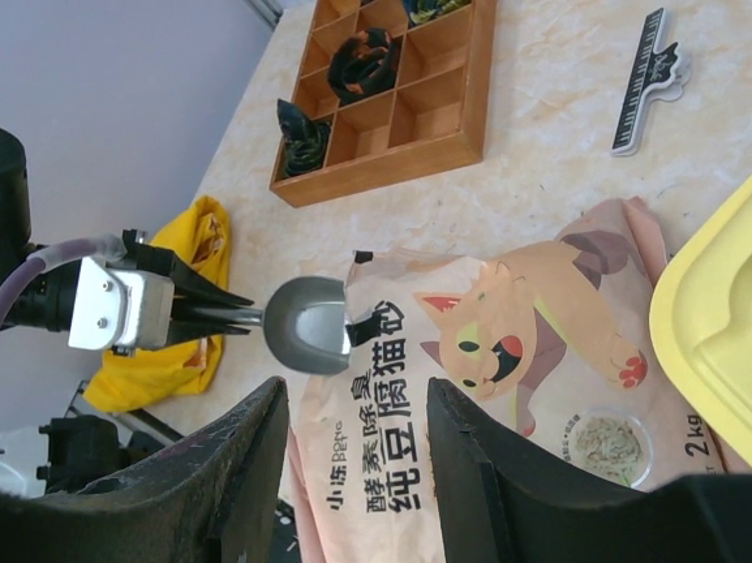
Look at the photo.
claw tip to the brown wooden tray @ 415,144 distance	41.2 cm
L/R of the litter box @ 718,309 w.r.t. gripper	right
